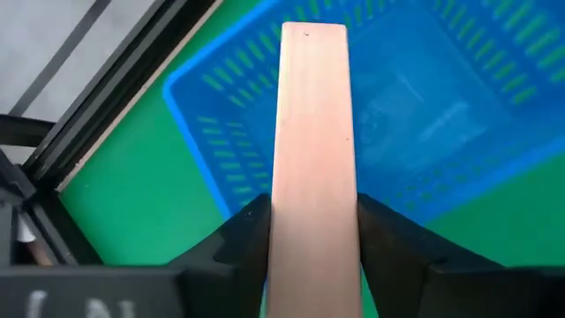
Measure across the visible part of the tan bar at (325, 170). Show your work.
True size ≈ 2.7 cm
Endpoints: (273, 170), (355, 170)
Size in the image = 355 - 273 = 82 px
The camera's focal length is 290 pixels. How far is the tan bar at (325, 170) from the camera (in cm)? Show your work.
Depth = focal length * true size / size in the image = 290 * 2.7 / 82 = 9.5 cm
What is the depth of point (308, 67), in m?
0.109
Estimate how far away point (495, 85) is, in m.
0.145
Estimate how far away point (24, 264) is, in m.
0.206
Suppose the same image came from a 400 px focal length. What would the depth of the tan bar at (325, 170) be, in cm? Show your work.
Depth = focal length * true size / size in the image = 400 * 2.7 / 82 = 13.2 cm
